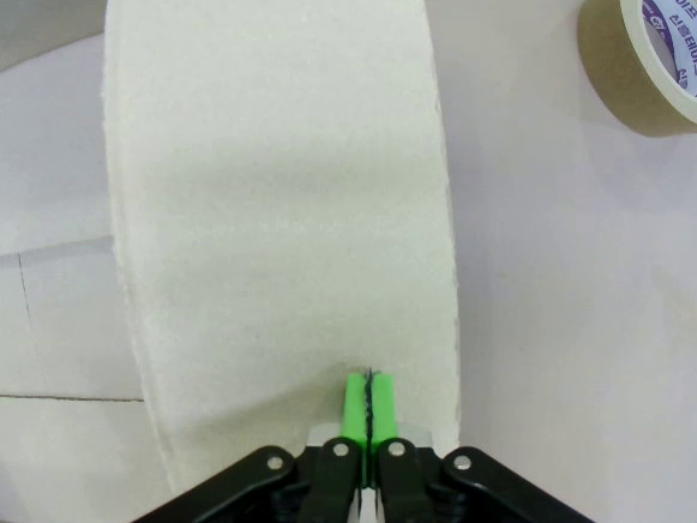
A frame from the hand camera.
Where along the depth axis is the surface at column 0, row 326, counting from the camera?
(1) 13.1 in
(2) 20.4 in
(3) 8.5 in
3
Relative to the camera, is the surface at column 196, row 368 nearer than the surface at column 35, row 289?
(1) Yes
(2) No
1
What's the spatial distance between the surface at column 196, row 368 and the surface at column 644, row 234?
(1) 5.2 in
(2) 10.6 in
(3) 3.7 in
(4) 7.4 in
2
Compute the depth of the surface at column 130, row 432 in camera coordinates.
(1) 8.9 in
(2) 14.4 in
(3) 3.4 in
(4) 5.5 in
1
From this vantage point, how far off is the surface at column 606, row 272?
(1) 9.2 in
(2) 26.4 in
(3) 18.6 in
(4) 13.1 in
1
